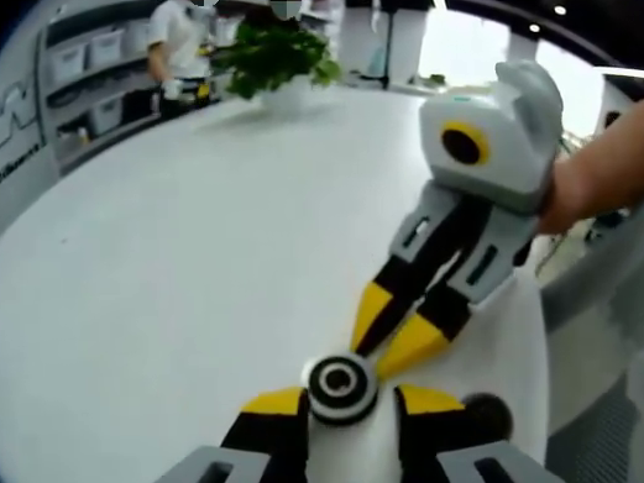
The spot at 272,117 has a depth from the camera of 0.699m.
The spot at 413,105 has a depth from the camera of 1.082m.
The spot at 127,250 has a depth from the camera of 0.239m.
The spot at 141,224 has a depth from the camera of 0.279m.
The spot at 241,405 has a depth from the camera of 0.127m.
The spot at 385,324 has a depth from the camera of 0.150m.
